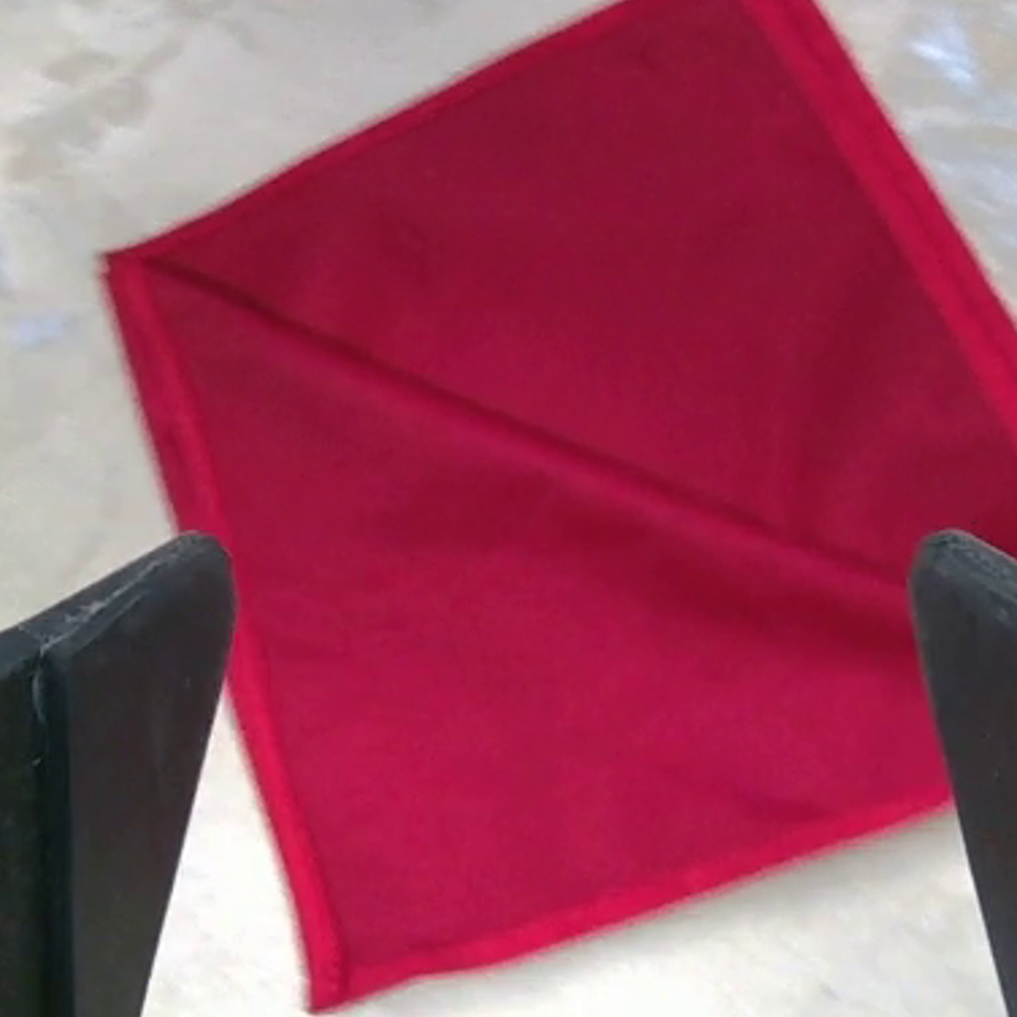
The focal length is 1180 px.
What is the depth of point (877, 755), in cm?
29.1
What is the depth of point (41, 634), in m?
0.106
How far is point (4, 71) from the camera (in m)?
0.414
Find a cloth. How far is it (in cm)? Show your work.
Position in the image: (588, 374)
Opposite edges: (403, 110), (772, 863)
Span in the image = sqrt((772 - 403)^2 + (863 - 110)^2) = 839 px
Physical span ≈ 24.6 cm
Depth = focal length * physical span / span in the image = 1180 * 24.6 / 839 = 34.6 cm
